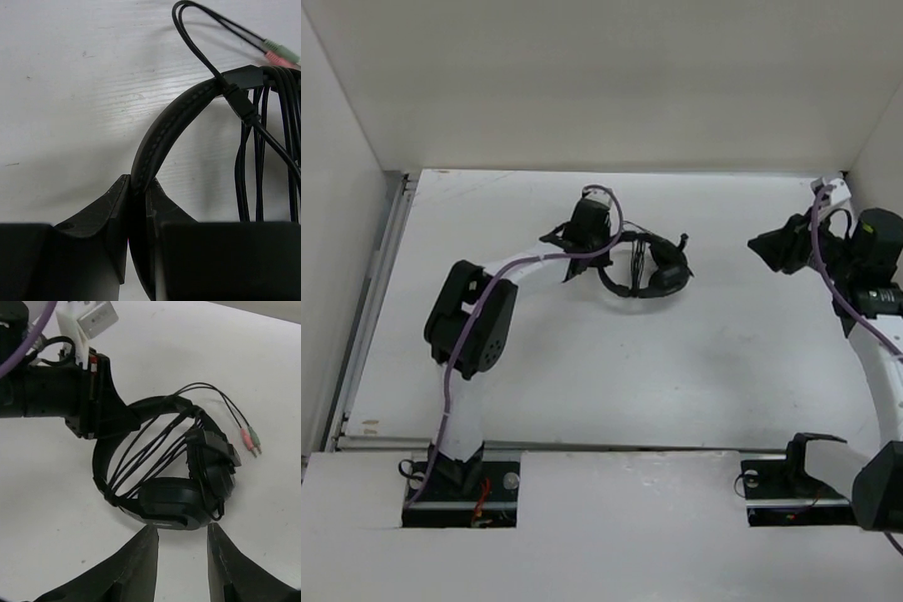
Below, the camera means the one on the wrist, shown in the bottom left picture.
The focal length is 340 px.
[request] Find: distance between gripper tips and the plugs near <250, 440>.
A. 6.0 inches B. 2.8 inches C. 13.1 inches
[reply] C. 13.1 inches
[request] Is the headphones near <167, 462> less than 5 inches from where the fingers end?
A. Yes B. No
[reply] B. No
